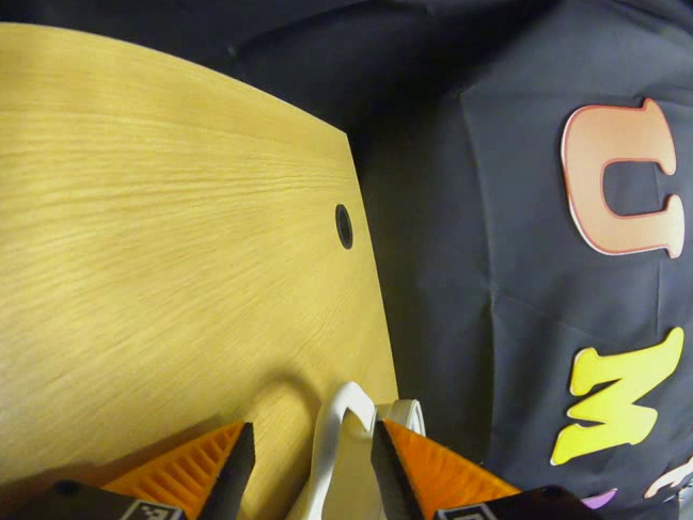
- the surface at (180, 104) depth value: 5 in
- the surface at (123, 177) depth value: 4 in
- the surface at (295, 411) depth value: 7 in
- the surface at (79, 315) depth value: 3 in
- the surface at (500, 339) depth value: 18 in
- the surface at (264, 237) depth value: 8 in
